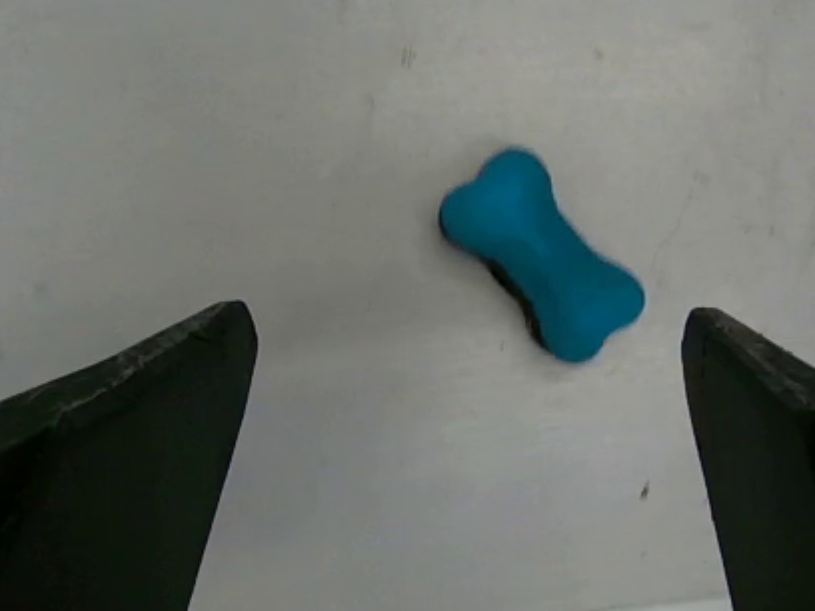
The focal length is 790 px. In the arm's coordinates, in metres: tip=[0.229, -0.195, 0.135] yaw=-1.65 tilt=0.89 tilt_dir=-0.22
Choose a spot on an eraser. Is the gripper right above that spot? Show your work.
Eraser: at (542, 254)
Spot straight below the gripper: (423, 281)
Error right in the picture ≈ 0.036 m
Error up in the picture ≈ 0.010 m
Picture right, in the arm's axes = (cos(yaw), sin(yaw)) = (cos(-1.65), sin(-1.65)) = (-0.079, -0.997)
Picture up, in the arm's axes = (-sin(yaw), cos(yaw)) = (0.997, -0.079)
Move = error right × picture right + error up × picture up = 0.036 × (-0.079, -0.997) + 0.010 × (0.997, -0.079) = (0.007, -0.037) m
New position = tip + move = (0.229, -0.195) + (0.007, -0.037) = (0.236, -0.232) m
Distance to move = √(0.007² + (-0.037)²) = 0.038 m
Lined up (within 0.02 m)? 0.038 ≥ 0.02, so no
